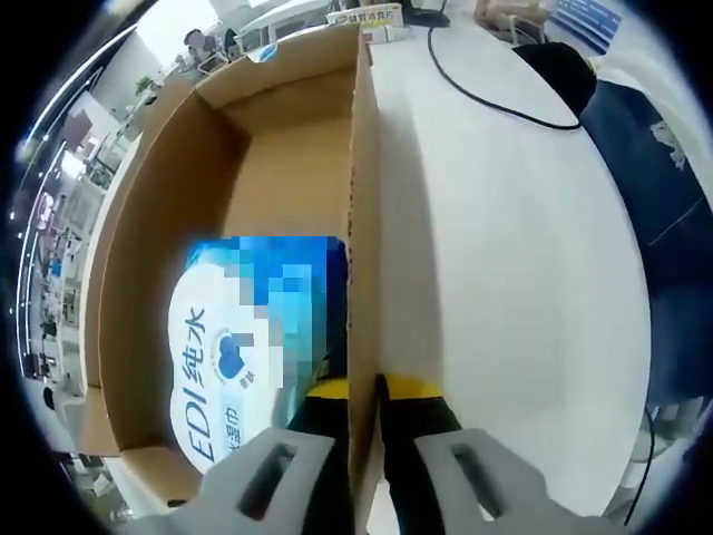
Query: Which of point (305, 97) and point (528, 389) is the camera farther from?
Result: Point (305, 97)
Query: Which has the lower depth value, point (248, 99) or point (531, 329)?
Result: Point (531, 329)
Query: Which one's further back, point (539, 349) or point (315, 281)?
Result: Point (539, 349)
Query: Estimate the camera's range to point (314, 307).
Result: About 3.3 inches
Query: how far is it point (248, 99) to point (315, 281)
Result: About 7.2 inches
